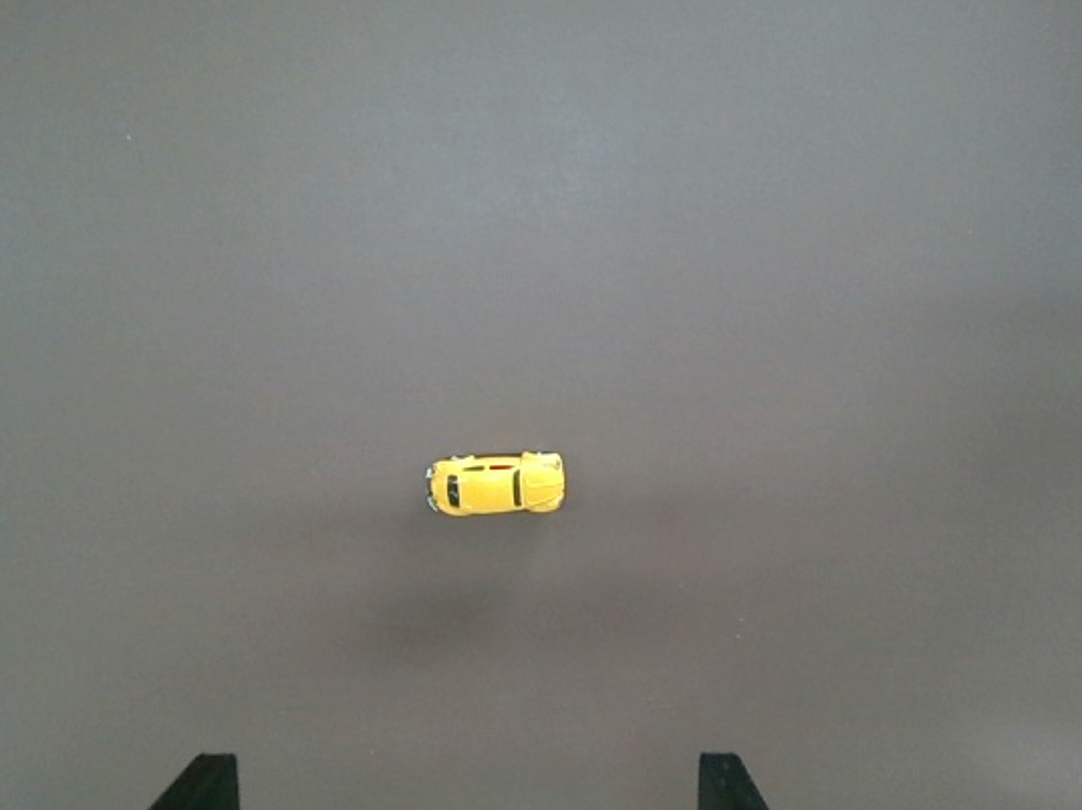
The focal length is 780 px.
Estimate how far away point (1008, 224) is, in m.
0.593
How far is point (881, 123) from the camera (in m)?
0.576
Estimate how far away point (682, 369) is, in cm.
61.8
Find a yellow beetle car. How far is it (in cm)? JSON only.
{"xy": [466, 482], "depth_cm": 60.4}
